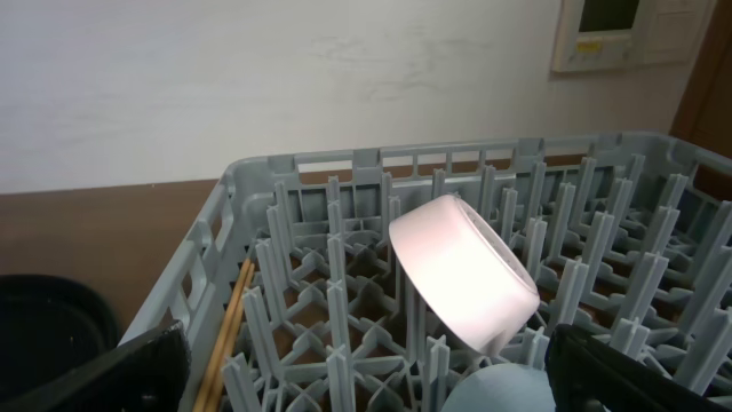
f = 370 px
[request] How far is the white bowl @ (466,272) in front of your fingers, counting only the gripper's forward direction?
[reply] about 113 mm
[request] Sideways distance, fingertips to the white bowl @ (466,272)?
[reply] 61 mm right
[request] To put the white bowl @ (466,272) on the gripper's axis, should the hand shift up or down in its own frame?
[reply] down
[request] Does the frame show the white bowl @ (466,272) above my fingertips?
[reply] yes
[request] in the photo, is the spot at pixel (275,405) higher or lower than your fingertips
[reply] lower
